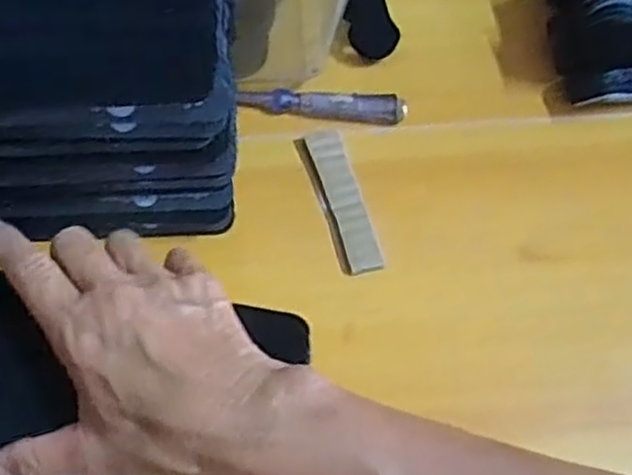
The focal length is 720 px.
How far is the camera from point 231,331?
0.961 feet

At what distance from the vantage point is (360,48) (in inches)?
16.92

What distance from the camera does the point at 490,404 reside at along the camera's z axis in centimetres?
35.6

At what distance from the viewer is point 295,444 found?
0.836 feet

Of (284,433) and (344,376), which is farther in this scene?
(344,376)

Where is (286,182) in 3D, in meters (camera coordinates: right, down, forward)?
(-0.016, -0.030, 0.396)

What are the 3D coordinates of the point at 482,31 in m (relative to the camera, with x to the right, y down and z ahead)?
(0.104, -0.128, 0.450)

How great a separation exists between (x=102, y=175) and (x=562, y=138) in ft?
0.830

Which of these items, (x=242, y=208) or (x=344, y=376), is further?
(x=242, y=208)

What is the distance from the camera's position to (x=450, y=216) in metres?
0.389

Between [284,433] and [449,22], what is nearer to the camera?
[284,433]

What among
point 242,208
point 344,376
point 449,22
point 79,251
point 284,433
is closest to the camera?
point 284,433

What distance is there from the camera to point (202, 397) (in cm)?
26.9

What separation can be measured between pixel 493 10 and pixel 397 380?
0.248 meters

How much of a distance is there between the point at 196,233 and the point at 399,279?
0.108m

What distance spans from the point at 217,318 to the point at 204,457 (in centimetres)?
5.9

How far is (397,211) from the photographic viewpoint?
0.384 m

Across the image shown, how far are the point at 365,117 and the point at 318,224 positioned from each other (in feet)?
0.228

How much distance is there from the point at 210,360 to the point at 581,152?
0.249m

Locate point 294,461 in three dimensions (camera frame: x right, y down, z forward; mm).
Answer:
(-8, 79, 253)

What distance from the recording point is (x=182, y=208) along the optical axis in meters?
0.367

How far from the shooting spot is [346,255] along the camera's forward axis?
14.66 inches

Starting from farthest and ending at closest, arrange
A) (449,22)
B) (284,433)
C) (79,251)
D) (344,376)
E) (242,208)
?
(449,22) > (242,208) > (344,376) > (79,251) > (284,433)
